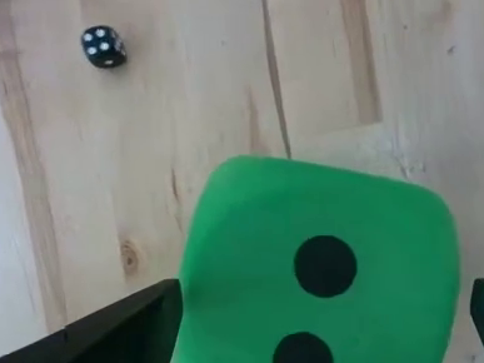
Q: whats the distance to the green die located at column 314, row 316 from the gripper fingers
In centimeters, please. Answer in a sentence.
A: The separation between the fingertips and the green die located at column 314, row 316 measures 0.8 centimetres.
